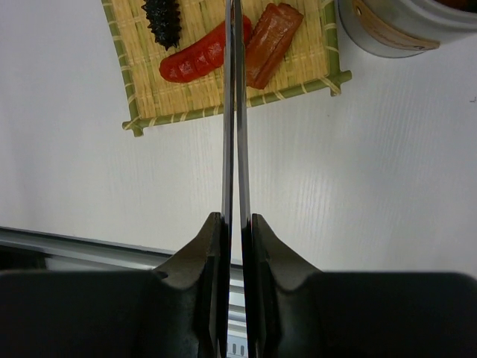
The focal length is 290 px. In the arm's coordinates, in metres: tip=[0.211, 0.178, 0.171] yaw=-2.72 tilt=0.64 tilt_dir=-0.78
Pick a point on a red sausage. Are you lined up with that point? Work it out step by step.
Red sausage: at (197, 60)
Spot straight below the gripper: (280, 159)
Offset right in the image: about -0.072 m
Offset up in the image: about 0.094 m
Image right, in the arm's axes = (cos(yaw), sin(yaw)) = (cos(-2.72), sin(-2.72)) = (-0.912, -0.409)
Image up, in the arm's axes = (-sin(yaw), cos(yaw)) = (0.409, -0.912)
Move = offset right * image right + offset up * image up = -0.072 * (-0.912, -0.409) + 0.094 * (0.409, -0.912) = (0.104, -0.056) m
Goal = tip + move = (0.211, 0.178) + (0.104, -0.056) = (0.315, 0.122) m
Length of the move = sqrt(0.104^2 + (-0.056)^2) = 0.118 m
Lined up (within 0.02 m)? 0.118 >= 0.02, so no
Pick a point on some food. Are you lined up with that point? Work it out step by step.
Food: at (277, 26)
Spot straight below the gripper: (280, 159)
Offset right in the image: about -0.002 m
Offset up in the image: about 0.117 m
Image right, in the arm's axes = (cos(yaw), sin(yaw)) = (cos(-2.72), sin(-2.72)) = (-0.912, -0.409)
Image up, in the arm's axes = (-sin(yaw), cos(yaw)) = (0.409, -0.912)
Move = offset right * image right + offset up * image up = -0.002 * (-0.912, -0.409) + 0.117 * (0.409, -0.912) = (0.050, -0.106) m
Goal = tip + move = (0.211, 0.178) + (0.050, -0.106) = (0.261, 0.072) m
Length of the move = sqrt(0.050^2 + (-0.106)^2) = 0.117 m
Lined up (within 0.02 m)? 0.117 >= 0.02, so no
